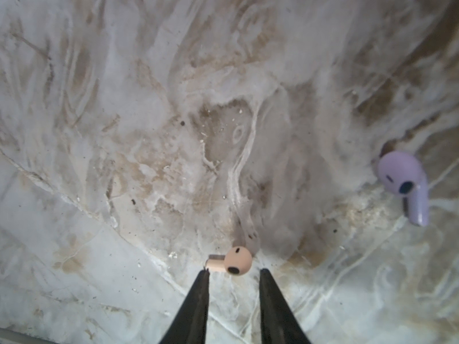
So that the arms' paths don't cross, which object should the left-hand arm in the image handle, the lavender bud near (404, 184) or the loose pink bud near (237, 261)?
=> The loose pink bud.
Sweeping a sheet leftward across the whole view, which ends up covered first: the lavender bud near (404, 184) or the loose pink bud near (237, 261)?
=> The lavender bud.
If the arm drove the camera straight at either of the lavender bud near (404, 184) or the loose pink bud near (237, 261) at the same speed, which would leave more time to stop before impact?
=> The loose pink bud.
